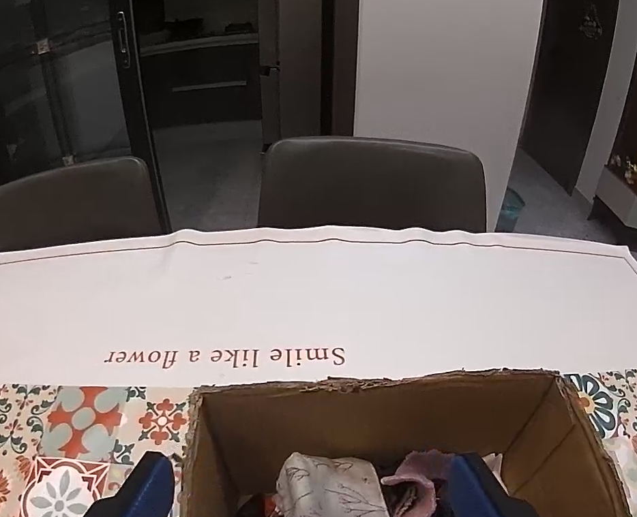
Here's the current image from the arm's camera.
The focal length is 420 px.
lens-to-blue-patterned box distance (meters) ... not found
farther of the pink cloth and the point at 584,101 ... point at 584,101
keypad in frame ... 0
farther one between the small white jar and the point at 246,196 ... no small white jar in this image
